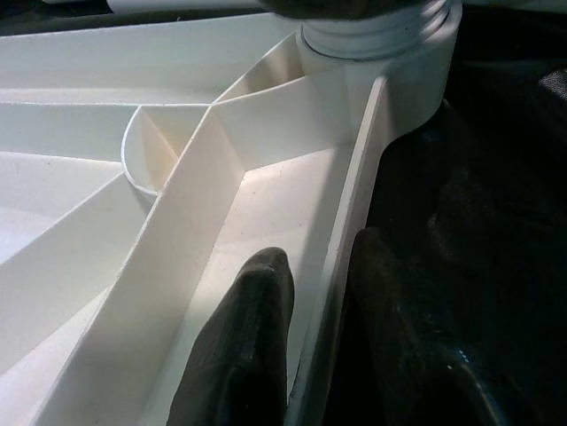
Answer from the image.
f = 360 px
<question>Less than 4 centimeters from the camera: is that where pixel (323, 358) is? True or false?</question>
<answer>False</answer>
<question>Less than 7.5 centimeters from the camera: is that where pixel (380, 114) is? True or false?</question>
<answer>False</answer>
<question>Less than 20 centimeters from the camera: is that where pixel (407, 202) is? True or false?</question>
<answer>True</answer>
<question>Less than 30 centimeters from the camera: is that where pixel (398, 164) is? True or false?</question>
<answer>True</answer>
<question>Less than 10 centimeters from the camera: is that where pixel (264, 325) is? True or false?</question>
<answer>True</answer>
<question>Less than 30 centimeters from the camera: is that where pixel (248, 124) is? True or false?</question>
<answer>True</answer>
